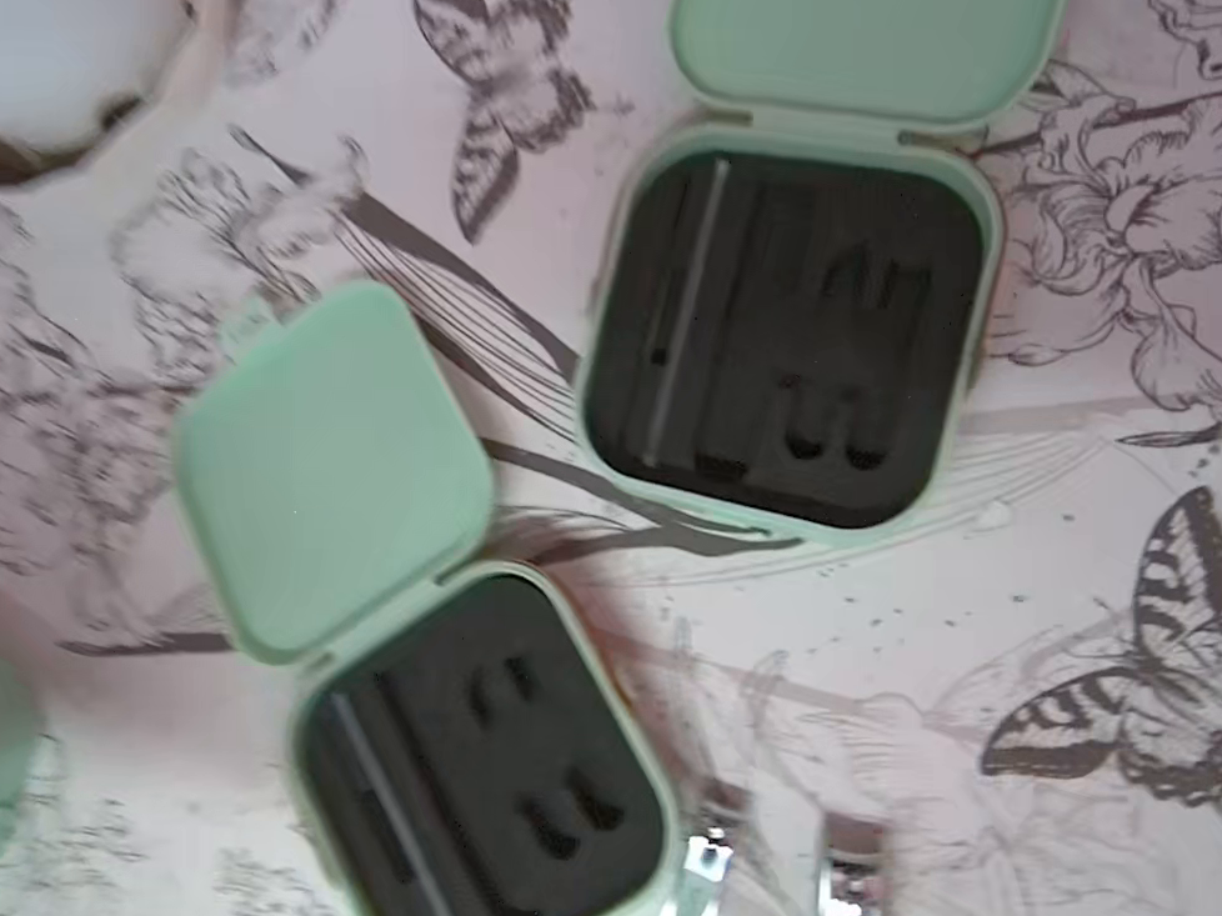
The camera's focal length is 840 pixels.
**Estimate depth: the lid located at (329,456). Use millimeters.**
It's about 301 millimeters away.

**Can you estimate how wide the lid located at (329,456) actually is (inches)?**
That'd be about 4.3 inches.

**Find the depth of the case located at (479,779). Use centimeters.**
The case located at (479,779) sits about 26.5 centimeters away.

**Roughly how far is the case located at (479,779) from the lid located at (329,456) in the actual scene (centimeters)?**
It comes to 11.9 centimeters.

